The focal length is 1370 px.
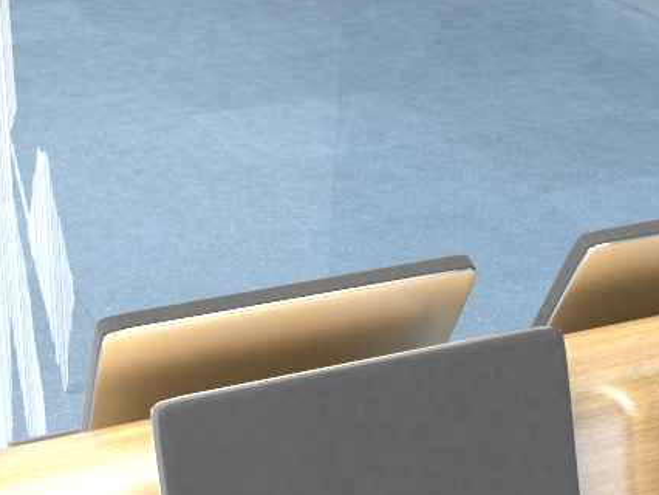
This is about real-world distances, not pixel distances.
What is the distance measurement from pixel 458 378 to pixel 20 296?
1295mm

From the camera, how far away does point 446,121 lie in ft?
15.6

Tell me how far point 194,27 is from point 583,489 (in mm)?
4186

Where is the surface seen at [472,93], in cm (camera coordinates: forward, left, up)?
(501, -51, 55)

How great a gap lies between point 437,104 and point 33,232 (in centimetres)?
246

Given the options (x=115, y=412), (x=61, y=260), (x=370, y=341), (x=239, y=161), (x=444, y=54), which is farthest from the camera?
(x=444, y=54)

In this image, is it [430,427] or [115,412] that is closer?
[430,427]

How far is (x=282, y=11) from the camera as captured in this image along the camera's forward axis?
5.85 m

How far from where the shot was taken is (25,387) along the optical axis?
2665 millimetres

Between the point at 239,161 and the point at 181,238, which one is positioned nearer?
the point at 181,238

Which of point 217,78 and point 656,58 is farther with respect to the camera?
point 656,58

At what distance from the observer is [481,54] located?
5.42 metres

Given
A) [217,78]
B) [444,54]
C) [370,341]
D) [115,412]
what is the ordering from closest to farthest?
[115,412], [370,341], [217,78], [444,54]

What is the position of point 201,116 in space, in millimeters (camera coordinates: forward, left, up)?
(4686, 435, 443)

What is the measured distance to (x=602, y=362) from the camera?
1732mm

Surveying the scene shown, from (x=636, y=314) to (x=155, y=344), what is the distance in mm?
749

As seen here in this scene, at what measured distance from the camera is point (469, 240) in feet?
12.8

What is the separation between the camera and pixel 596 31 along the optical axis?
5750mm

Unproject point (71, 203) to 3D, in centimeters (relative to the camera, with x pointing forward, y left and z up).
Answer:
(400, 76, 13)

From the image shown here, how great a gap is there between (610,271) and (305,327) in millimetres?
446

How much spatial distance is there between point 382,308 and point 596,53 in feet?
13.1

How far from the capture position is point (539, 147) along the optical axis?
4.56m

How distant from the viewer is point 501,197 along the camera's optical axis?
4.18 m
